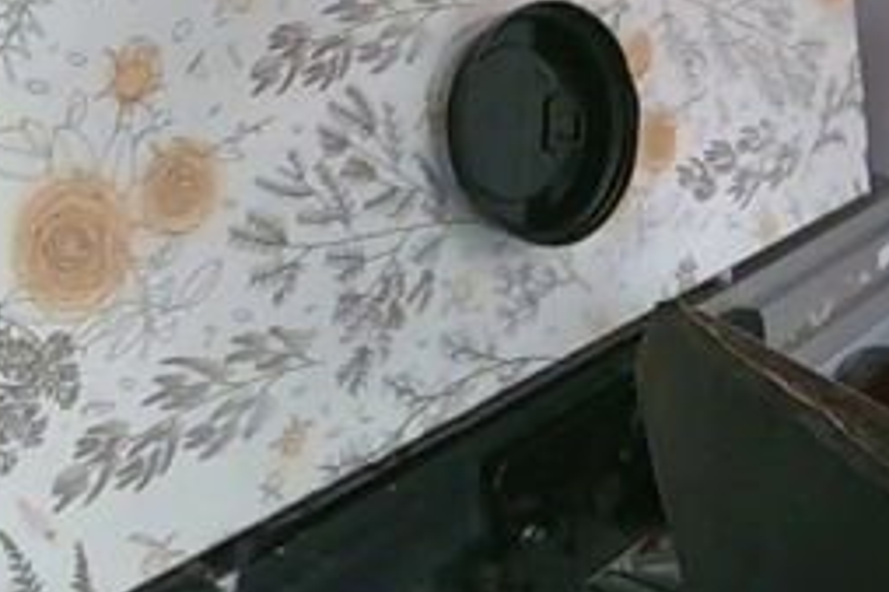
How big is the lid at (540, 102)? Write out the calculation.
Actual size ≈ 9.0 cm
Edges: (540, 5), (540, 243)
Apparent size = 243 − 5 = 238 px
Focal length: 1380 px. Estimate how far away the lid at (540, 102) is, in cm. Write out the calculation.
Depth = focal length × actual size / apparent size = 1380 × 9.0 / 238 = 52.2 cm
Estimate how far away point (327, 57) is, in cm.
46.4
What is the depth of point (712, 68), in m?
0.62
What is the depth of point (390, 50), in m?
0.48
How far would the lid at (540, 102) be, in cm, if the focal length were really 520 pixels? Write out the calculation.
Depth = focal length × actual size / apparent size = 520 × 9.0 / 238 = 19.7 cm
